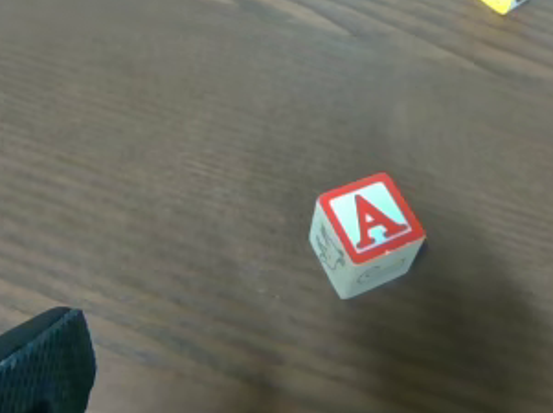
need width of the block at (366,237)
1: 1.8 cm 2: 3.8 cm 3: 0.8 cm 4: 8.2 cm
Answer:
2
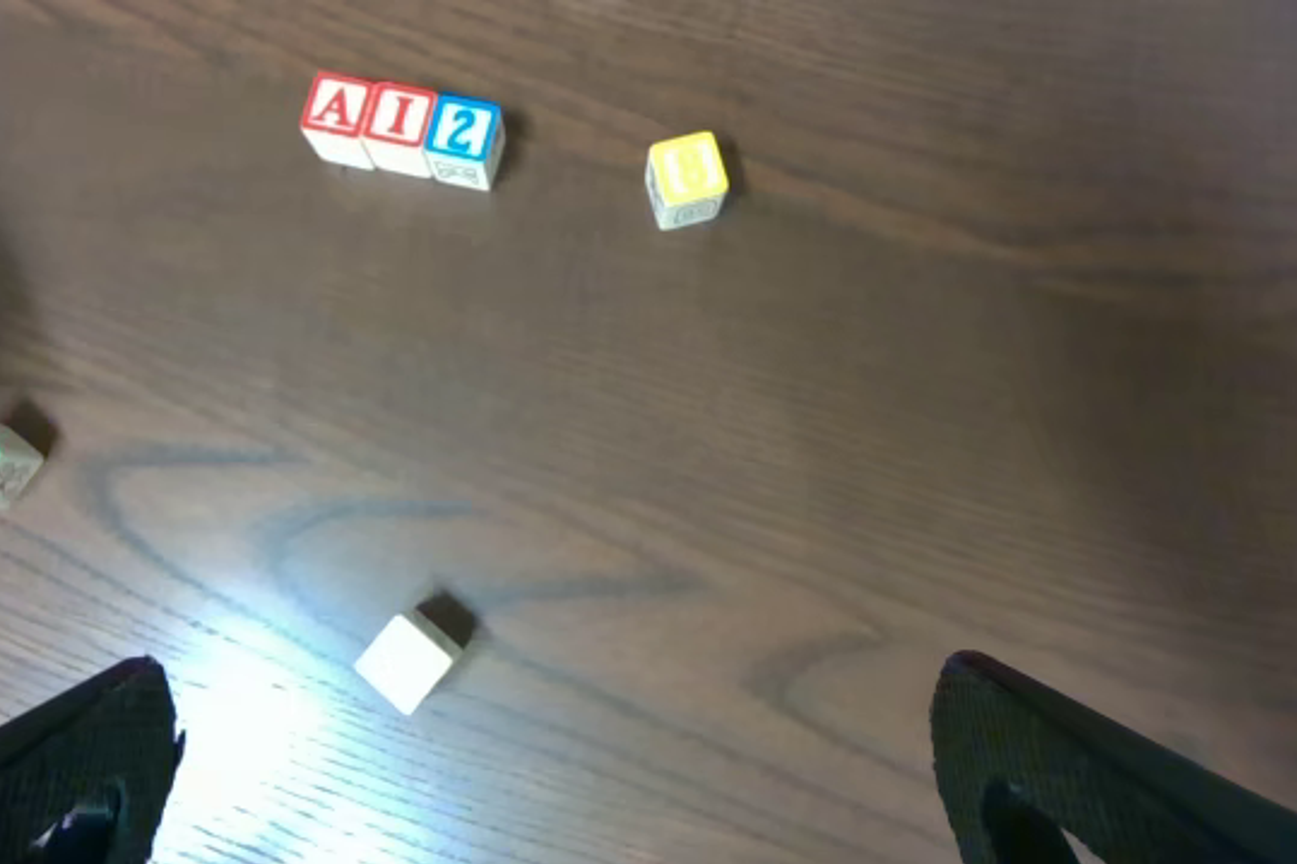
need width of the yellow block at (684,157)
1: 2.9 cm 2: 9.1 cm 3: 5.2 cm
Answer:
1
